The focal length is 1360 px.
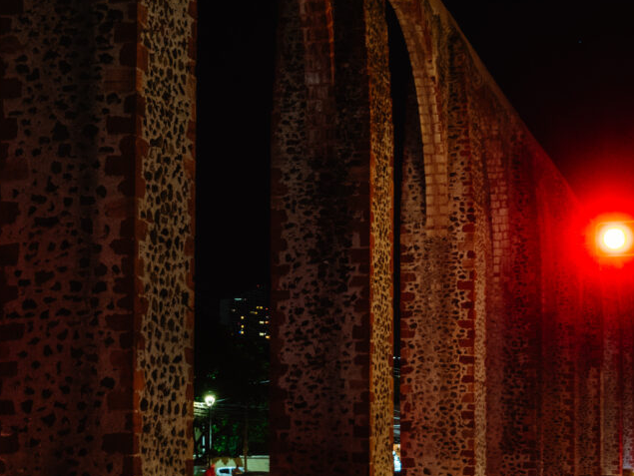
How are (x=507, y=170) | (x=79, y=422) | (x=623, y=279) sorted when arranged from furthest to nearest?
(x=623, y=279) → (x=507, y=170) → (x=79, y=422)

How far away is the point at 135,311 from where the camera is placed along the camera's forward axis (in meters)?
15.8

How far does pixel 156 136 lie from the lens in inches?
662

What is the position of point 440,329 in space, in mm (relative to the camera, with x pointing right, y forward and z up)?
(3151, 34841, -2339)

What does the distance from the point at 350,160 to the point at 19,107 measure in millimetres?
10317

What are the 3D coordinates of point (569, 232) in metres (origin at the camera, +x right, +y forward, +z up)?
(10.80, 58.61, 0.26)

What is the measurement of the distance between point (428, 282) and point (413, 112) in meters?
4.47

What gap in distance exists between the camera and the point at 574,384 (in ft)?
179

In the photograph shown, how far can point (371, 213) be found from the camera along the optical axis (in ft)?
85.4

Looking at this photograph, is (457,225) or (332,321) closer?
(332,321)

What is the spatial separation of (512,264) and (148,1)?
101ft

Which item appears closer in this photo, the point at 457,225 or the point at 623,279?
the point at 457,225

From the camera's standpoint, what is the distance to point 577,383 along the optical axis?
56014 millimetres

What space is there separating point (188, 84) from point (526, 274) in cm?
2965

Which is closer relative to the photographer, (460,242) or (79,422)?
(79,422)

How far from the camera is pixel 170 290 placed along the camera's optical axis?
16896mm

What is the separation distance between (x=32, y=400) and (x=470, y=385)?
19943mm

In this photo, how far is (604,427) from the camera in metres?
65.6

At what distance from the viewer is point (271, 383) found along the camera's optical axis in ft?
85.7

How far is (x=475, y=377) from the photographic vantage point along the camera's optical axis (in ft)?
114

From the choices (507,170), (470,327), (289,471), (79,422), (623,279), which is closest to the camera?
(79,422)

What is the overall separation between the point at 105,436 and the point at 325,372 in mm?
10345

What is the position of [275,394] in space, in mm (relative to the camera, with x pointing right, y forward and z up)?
(-797, 25811, -2972)
